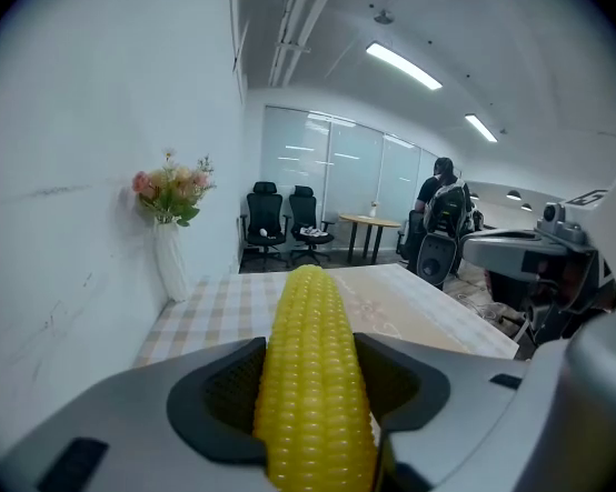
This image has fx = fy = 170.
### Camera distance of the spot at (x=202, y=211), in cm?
72.0 cm.

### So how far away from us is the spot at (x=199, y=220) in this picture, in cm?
About 67.8 cm from the camera.

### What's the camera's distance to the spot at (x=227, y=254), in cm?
The spot at (x=227, y=254) sits about 131.3 cm away.

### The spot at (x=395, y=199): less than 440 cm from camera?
Yes

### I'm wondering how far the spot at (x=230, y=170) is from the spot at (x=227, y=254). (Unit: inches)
Roughly 29.9 in in a straight line.

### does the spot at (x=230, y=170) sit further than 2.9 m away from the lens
No

